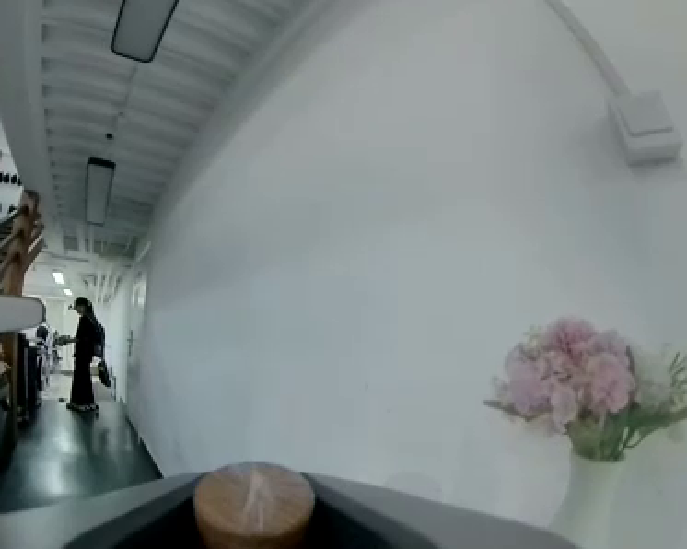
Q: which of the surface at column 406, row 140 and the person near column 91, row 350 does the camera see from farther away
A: Looks like the person near column 91, row 350.
